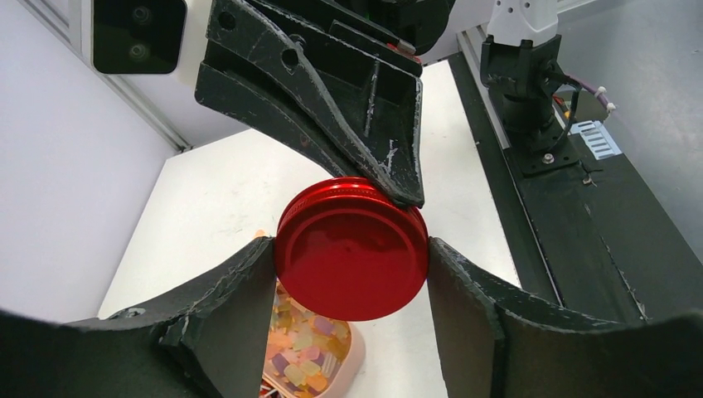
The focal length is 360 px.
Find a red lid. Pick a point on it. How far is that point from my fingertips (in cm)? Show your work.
Where the fingertips would meet: at (352, 247), depth ≈ 14.9 cm
Red lid: at (350, 240), depth ≈ 13.7 cm
Forward = object depth - fingertip depth = 13.7 - 14.9 = -1.2 cm
Right of the fingertips ≈ -0.1 cm
Down from the fingertips ≈ -0.4 cm
Total distance = √(forward² + right² + down²) = √((-1.2)² + (-0.1)² + (-0.4)²) = 1.3 cm
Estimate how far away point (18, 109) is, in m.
0.593
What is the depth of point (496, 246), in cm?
44.1
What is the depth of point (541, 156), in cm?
49.0
